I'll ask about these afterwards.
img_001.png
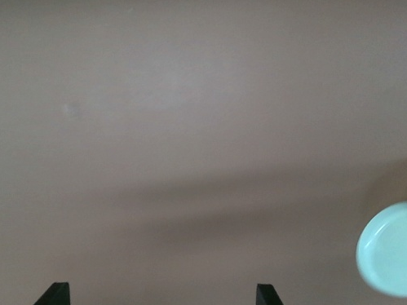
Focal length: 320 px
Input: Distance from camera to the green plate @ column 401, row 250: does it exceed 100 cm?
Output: nope
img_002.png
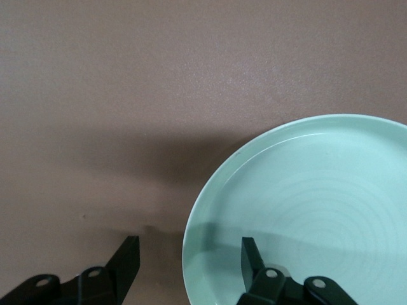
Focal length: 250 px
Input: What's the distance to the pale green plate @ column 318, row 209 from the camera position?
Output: 16.0 cm
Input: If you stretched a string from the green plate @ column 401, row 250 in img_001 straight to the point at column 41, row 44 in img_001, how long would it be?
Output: 72.4 cm
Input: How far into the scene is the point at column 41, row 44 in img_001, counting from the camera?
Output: 52.4 cm
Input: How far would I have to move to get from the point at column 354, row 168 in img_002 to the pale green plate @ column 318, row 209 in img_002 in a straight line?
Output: 3.5 cm
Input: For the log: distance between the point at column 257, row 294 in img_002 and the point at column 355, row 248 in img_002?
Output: 10.8 cm
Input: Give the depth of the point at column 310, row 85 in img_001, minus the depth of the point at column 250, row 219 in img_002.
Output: 39.8 cm
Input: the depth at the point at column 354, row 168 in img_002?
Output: 15.5 cm
